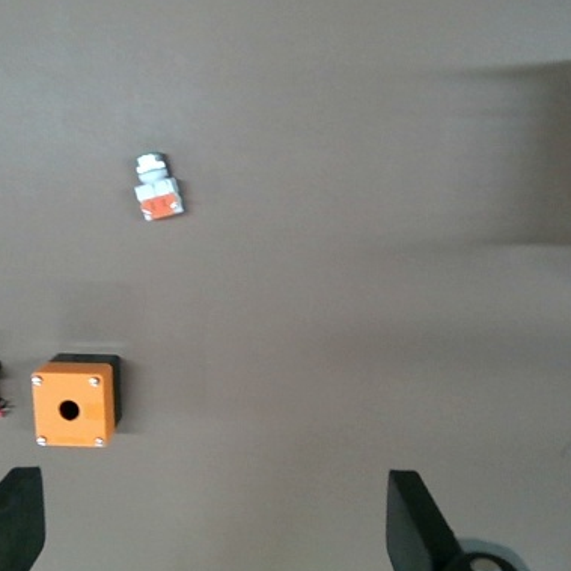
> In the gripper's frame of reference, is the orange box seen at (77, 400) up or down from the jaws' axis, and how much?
Down: 3.6 inches
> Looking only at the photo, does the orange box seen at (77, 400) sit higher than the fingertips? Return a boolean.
True
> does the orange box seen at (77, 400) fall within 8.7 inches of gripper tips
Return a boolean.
False
